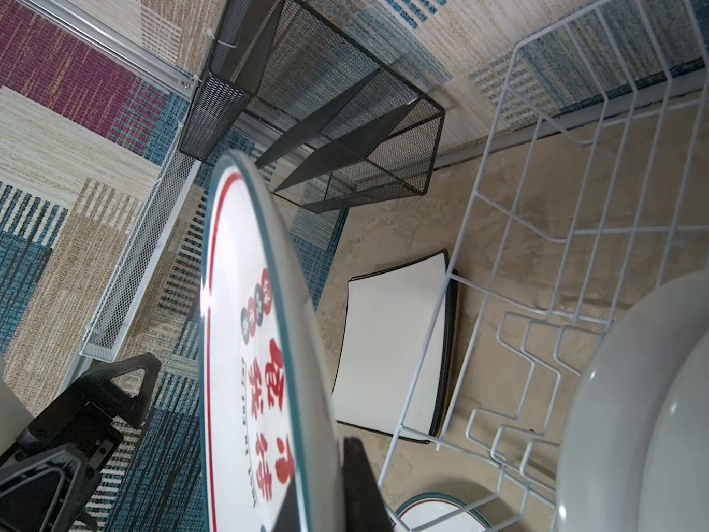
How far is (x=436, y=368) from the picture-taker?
41.1cm

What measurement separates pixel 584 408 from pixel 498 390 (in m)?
0.242

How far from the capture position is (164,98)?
2.224 feet

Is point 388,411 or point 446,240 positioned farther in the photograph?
point 446,240

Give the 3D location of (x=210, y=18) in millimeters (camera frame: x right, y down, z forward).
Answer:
(-217, -346, 506)

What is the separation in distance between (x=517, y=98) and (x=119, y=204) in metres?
0.688

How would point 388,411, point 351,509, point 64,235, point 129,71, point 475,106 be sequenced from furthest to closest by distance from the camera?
point 129,71, point 64,235, point 475,106, point 388,411, point 351,509

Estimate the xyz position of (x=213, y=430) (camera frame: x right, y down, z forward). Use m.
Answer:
(-0.087, 0.094, 0.209)

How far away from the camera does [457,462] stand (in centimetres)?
39.5

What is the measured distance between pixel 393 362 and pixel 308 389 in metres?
0.418

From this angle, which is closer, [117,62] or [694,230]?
[694,230]

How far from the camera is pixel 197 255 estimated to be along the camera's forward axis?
715mm

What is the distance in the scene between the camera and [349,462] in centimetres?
8.3

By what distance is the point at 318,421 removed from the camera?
71 millimetres

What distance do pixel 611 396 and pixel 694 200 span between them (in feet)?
0.832

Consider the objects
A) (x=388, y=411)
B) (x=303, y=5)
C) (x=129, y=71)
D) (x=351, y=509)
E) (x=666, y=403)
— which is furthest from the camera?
(x=129, y=71)

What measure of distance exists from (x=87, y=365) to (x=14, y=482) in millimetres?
483

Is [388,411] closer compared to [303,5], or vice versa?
[303,5]

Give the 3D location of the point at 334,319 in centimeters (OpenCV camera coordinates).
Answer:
(-4.3, 10.2, 70.8)

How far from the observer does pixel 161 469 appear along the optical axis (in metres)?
0.686

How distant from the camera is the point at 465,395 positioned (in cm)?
41.6

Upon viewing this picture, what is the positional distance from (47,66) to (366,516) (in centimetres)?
82.9

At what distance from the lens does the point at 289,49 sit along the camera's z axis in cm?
52.3
